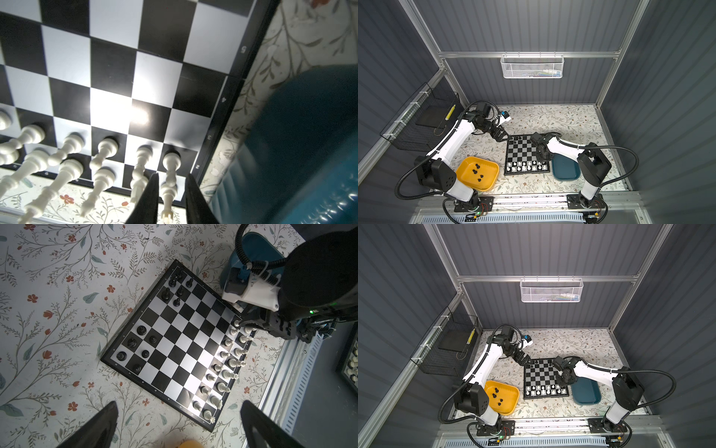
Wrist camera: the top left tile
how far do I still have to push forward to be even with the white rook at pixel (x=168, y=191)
0.015 m
